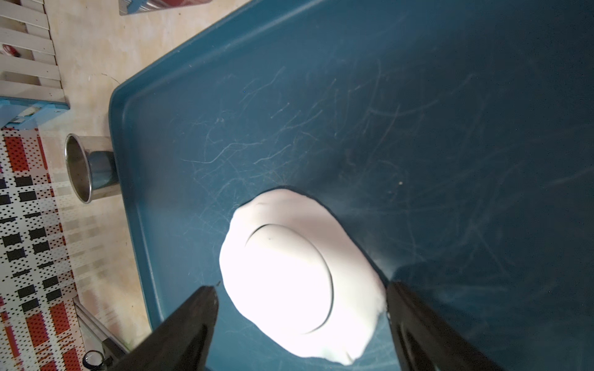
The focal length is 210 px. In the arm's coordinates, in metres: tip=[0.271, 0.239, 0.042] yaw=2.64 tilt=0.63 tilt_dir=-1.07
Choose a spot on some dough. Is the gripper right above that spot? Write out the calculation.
Dough: at (304, 285)
Going straight down, the gripper lands at: (320, 276)
Gap right in the image ≈ -0.010 m
Gap up in the image ≈ -0.008 m
Image right, in the arm's axes = (cos(yaw), sin(yaw)) = (cos(2.64), sin(2.64)) = (-0.877, 0.481)
Image up, in the arm's axes = (-sin(yaw), cos(yaw)) = (-0.481, -0.877)
Move = gap right × image right + gap up × image up = -0.010 × (-0.877, 0.481) + (-0.008) × (-0.481, -0.877) = (0.013, 0.002) m
Goal = tip + move = (0.271, 0.239) + (0.013, 0.002) = (0.284, 0.241) m
Length of the move = √(0.013² + 0.002²) = 0.013 m
Lined up (within 0.02 m)? 0.013 < 0.02, so yes
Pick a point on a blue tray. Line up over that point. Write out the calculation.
Blue tray: at (417, 111)
Going straight down, the gripper lands at: (320, 276)
Gap right in the image ≈ 0.040 m
Gap up in the image ≈ 0.079 m
Image right, in the arm's axes = (cos(yaw), sin(yaw)) = (cos(2.64), sin(2.64)) = (-0.877, 0.481)
Image up, in the arm's axes = (-sin(yaw), cos(yaw)) = (-0.481, -0.877)
Move = gap right × image right + gap up × image up = 0.040 × (-0.877, 0.481) + 0.079 × (-0.481, -0.877) = (-0.073, -0.050) m
Goal = tip + move = (0.271, 0.239) + (-0.073, -0.050) = (0.198, 0.189) m
Length of the move = √((-0.073)² + (-0.050)²) = 0.088 m
Lined up before moving (within 0.02 m)? 0.088 ≥ 0.02, so no
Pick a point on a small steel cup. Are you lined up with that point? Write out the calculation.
Small steel cup: at (87, 151)
Going straight down, the gripper lands at: (320, 276)
Gap right in the image ≈ -0.244 m
Gap up in the image ≈ 0.061 m
Image right, in the arm's axes = (cos(yaw), sin(yaw)) = (cos(2.64), sin(2.64)) = (-0.877, 0.481)
Image up, in the arm's axes = (-sin(yaw), cos(yaw)) = (-0.481, -0.877)
Move = gap right × image right + gap up × image up = -0.244 × (-0.877, 0.481) + 0.061 × (-0.481, -0.877) = (0.185, -0.171) m
Goal = tip + move = (0.271, 0.239) + (0.185, -0.171) = (0.456, 0.068) m
Length of the move = √(0.185² + (-0.171)²) = 0.252 m
Lined up (within 0.02 m)? 0.252 ≥ 0.02, so no
